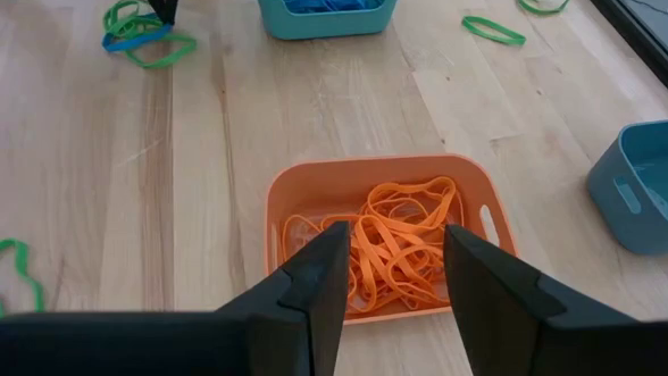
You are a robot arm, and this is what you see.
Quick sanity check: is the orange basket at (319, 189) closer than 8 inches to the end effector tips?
yes
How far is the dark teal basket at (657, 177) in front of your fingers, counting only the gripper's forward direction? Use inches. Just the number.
9.1
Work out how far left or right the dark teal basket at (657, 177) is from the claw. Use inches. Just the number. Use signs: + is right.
+10.6
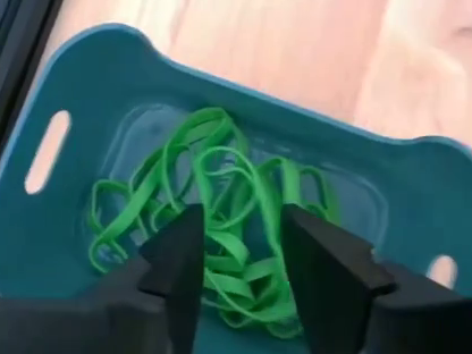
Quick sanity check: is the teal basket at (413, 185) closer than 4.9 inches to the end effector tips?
yes
